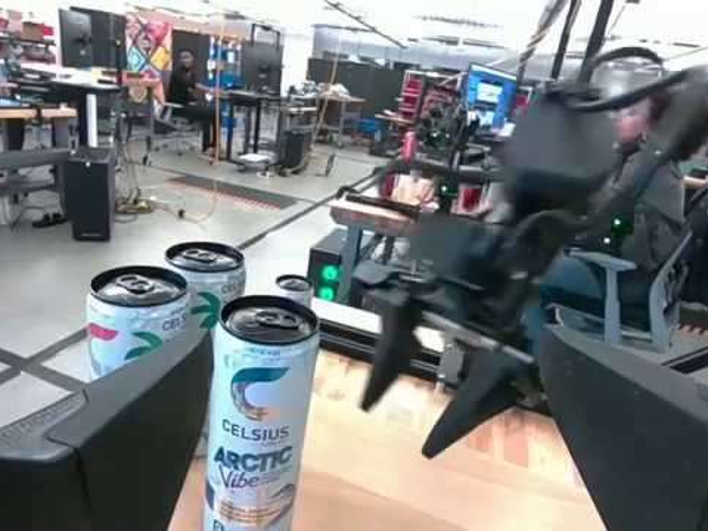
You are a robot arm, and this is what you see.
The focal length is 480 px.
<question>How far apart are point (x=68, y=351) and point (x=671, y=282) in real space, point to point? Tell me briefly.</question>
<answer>8.6 ft</answer>
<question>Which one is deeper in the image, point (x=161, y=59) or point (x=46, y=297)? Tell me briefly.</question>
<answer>Looks like point (x=161, y=59).</answer>
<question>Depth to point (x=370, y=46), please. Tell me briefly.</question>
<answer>That's 17.3 ft.</answer>
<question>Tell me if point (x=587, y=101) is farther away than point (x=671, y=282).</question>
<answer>No.</answer>
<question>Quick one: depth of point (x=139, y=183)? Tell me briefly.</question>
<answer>Point (x=139, y=183) sits about 15.6 ft away.</answer>
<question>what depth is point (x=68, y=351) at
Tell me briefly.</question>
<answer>It's roughly 6.8 ft from the lens.</answer>
